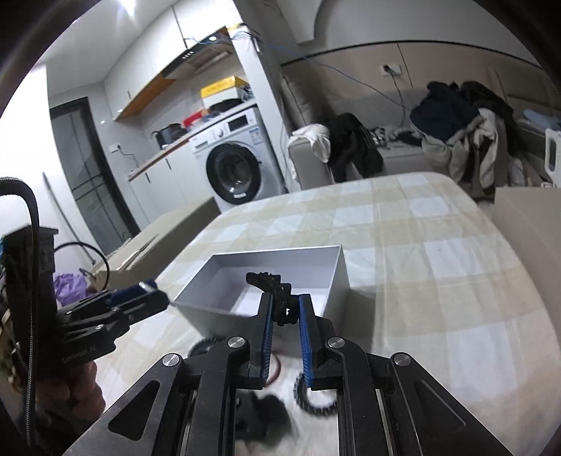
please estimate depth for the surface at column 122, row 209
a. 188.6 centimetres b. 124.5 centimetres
a.
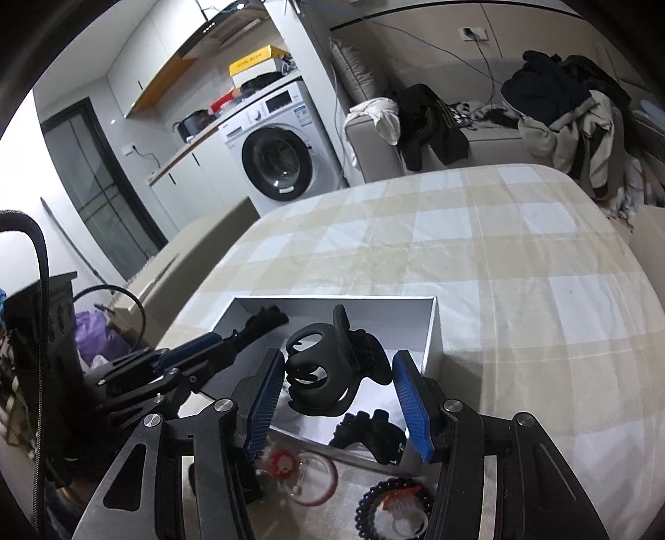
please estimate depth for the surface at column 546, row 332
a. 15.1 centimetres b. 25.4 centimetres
a.
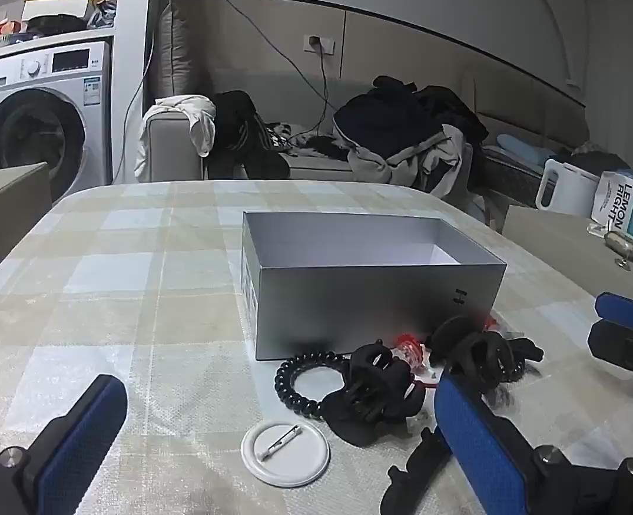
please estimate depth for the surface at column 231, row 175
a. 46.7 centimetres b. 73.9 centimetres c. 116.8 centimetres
c.
